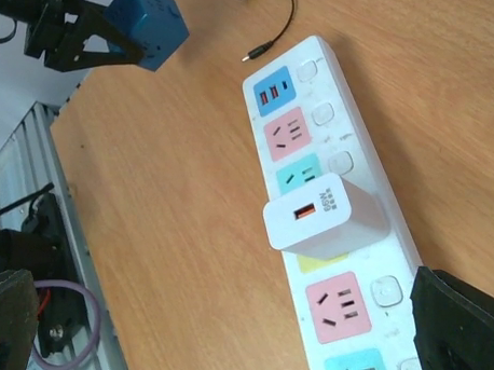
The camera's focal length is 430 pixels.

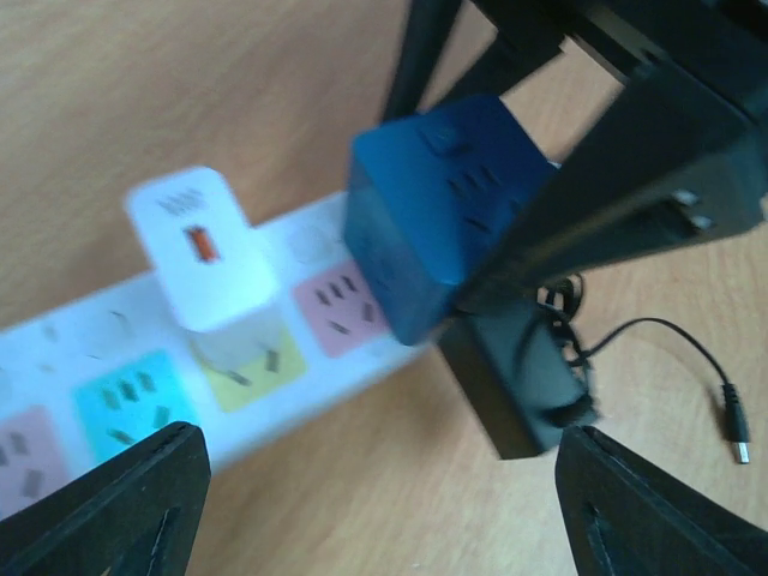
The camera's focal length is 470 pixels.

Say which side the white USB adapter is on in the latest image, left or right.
left
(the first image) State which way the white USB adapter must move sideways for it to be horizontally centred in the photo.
left
